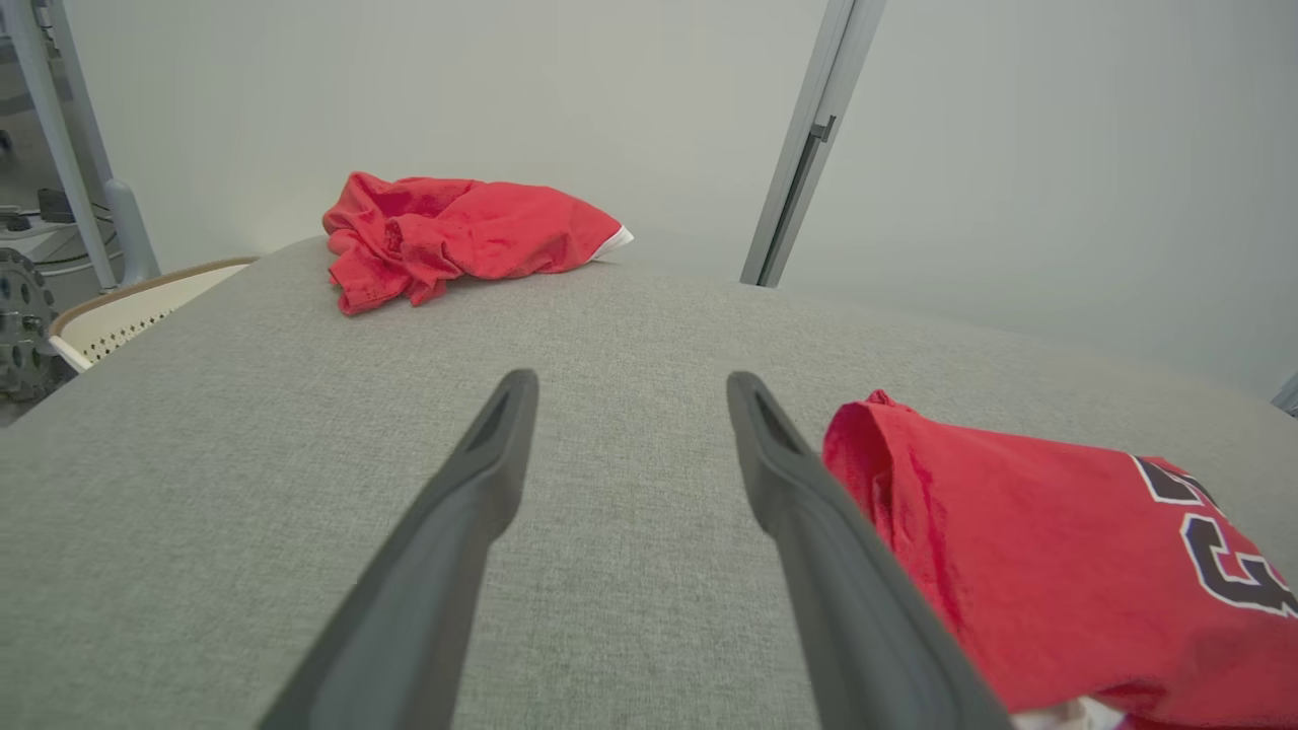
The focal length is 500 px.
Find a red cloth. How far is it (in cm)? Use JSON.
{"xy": [421, 231], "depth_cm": 33.8}
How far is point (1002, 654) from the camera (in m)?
0.173
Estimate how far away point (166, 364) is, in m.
0.276
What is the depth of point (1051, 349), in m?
0.498
